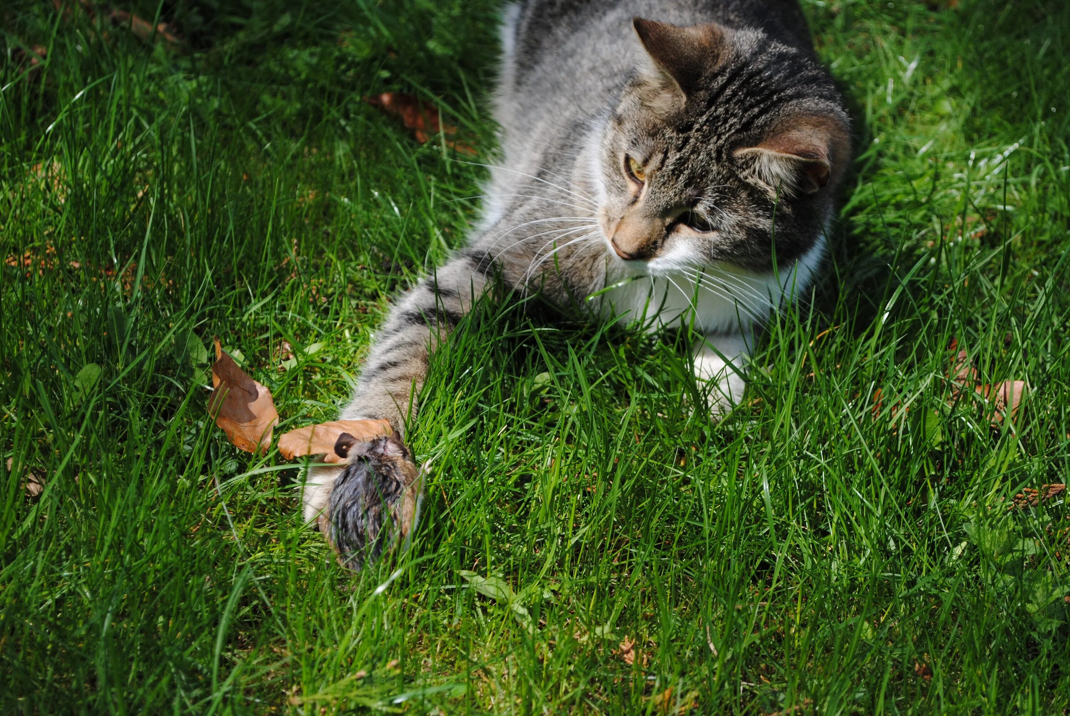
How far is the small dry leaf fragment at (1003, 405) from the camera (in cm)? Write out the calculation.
Edges: (1023, 381), (992, 426)
Actual size ≈ 15.3 cm
Apparent size = √((1023 − 992)² + (426 − 381)²) = 55 px
Focal length ≈ 840 px
Depth = focal length × actual size ÷ apparent size = 840 × 15.3 ÷ 55 = 233.7 cm
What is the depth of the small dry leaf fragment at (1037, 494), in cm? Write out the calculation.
Edges: (1012, 500), (1064, 490)
Actual size ≈ 13.9 cm
Apparent size = √((1064 − 1012)² + (500 − 490)²) = 53 px
Depth = focal length × actual size ÷ apparent size = 840 × 13.9 ÷ 53 = 220.3 cm
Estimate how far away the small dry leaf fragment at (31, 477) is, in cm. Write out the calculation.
Edges: (6, 468), (45, 485)
Actual size ≈ 9.7 cm
Apparent size = √((45 − 6)² + (485 − 468)²) = 43 px
Depth = focal length × actual size ÷ apparent size = 840 × 9.7 ÷ 43 = 189.5 cm
